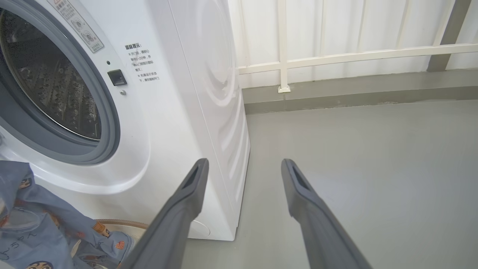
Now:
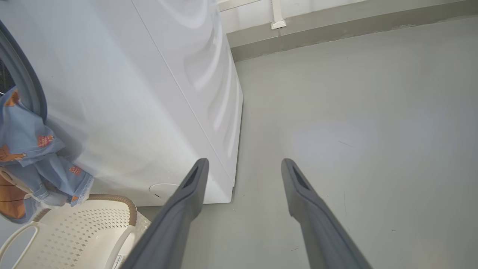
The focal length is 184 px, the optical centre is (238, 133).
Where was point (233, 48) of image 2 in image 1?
[245, 104]
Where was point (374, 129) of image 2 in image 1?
[357, 189]
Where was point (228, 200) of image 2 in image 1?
[232, 238]
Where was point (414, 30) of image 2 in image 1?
[396, 107]
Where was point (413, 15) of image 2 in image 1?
[395, 95]
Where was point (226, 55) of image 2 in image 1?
[242, 116]
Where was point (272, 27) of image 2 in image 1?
[279, 91]
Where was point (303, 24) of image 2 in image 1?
[304, 92]
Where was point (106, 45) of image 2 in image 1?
[184, 127]
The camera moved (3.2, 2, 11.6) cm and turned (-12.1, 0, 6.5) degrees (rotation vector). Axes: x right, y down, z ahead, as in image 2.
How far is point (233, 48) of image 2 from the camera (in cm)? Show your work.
In image 1: (245, 104)
Lens distortion: small
With the camera's turn undone = (245, 104) rotated by (12.1, 0, -6.5) degrees = (240, 62)
Shift in y = 62 − 48 = 14 px
Pixels from centre = 62 − 133 = -71 px
Depth = (focal length × move down − pixels from centre × move ahead) / shift = (184 × 2 − (-71) × 11.6) / 14 = (368 − (-823.6)) / 14 = 1191.6 / 14 = 85.1 cm
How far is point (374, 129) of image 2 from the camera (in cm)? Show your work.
In image 1: (357, 189)
Lens distortion: small
With the camera's turn undone = (357, 189) rotated by (12.1, 0, -6.5) degrees = (356, 135)
Shift in x = 356 − 374 = -18 px
Pixels from centre = 356 − 238 = 118 px
Depth = (focal length × move right − pixels from centre × move ahead) / shift = (184 × 3.2 − 118 × 11.6) / (-18) = (588.8 − 1368.8) / (-18) = -780 / (-18) = 43.3 cm
